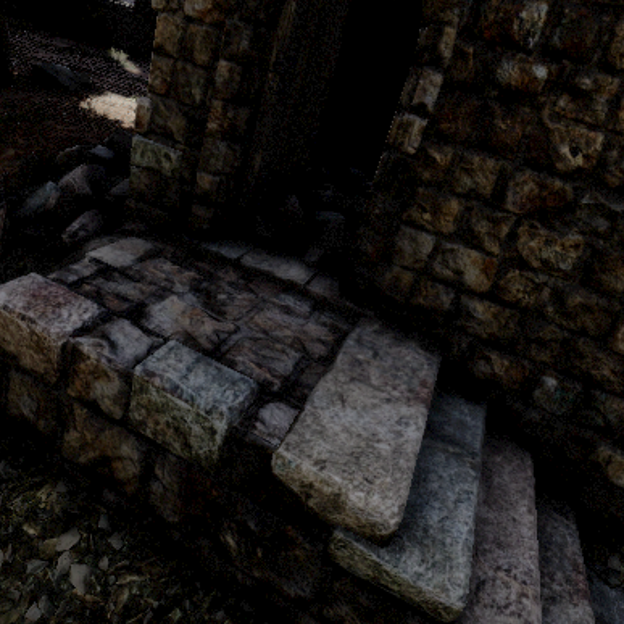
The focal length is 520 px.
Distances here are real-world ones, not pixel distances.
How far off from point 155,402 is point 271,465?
911 millimetres

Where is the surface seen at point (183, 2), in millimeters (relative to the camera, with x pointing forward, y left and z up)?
(4771, 1298, 3118)

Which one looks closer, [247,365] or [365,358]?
[247,365]

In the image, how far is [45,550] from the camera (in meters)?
3.85

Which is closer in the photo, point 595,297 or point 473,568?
point 473,568

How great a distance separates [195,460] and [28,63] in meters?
12.7

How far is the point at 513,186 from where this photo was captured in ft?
14.8

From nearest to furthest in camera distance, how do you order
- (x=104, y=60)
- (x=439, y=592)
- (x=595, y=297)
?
(x=439, y=592) → (x=595, y=297) → (x=104, y=60)

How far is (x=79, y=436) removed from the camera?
4049 millimetres

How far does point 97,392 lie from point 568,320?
4007mm

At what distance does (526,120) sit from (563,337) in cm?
195

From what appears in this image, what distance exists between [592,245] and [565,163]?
0.73 metres

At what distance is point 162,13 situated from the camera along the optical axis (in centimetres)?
488

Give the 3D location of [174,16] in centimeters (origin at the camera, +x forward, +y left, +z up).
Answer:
(486, 140, 302)

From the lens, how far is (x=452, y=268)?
4.96 m

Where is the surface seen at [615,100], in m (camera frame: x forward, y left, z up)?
(4.07, -2.32, 1.65)

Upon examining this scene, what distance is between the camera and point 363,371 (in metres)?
4.44

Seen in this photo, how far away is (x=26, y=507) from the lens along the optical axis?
398cm

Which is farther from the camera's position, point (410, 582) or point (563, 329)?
point (563, 329)

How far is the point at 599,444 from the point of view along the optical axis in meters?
5.14

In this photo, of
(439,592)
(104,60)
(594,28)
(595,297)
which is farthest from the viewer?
(104,60)

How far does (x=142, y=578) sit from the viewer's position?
394 cm

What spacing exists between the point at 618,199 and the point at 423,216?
1.51m
